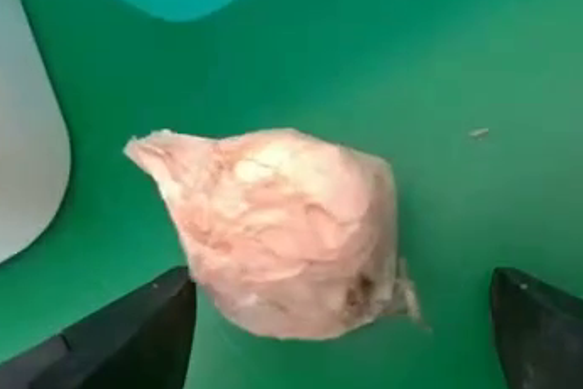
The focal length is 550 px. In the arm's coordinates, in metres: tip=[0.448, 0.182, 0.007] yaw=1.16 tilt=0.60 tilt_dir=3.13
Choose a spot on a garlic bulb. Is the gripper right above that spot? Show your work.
Garlic bulb: at (281, 229)
Spot straight below the gripper: (327, 295)
Error right in the image: about -0.005 m
Error up in the image: about 0.011 m
Image right, in the arm's axes = (cos(yaw), sin(yaw)) = (cos(1.16), sin(1.16)) = (0.399, 0.917)
Image up, in the arm's axes = (-sin(yaw), cos(yaw)) = (-0.917, 0.399)
Move = error right * image right + error up * image up = -0.005 * (0.399, 0.917) + 0.011 * (-0.917, 0.399) = (-0.012, 0.000) m
Target = tip + move = (0.448, 0.182) + (-0.012, 0.000) = (0.436, 0.182) m
Distance to move = sqrt((-0.012)^2 + 0.000^2) = 0.012 m
Lined up (within 0.02 m)? 0.012 < 0.02, so yes
